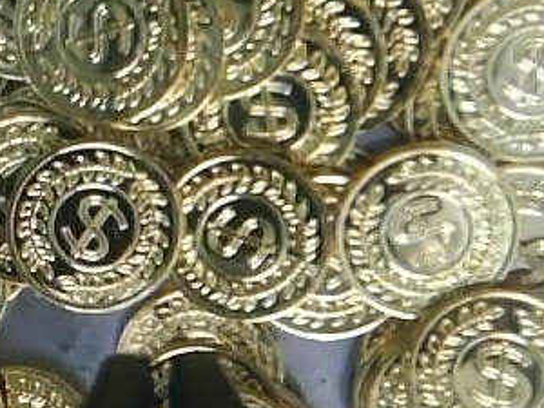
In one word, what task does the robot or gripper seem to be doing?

Grasping

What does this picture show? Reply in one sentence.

A pile of shiny gold-coloured coins with dollar signs and leafy wreath designs lies on a bluish-grey surface, with dark gripper tips at the bottom edge.

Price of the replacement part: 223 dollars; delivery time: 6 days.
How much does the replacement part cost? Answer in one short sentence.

The replacement part costs 223 dollars.

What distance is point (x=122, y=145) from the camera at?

roughly 15.7 cm

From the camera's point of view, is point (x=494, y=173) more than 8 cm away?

yes

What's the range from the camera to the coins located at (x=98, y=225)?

roughly 15.9 cm

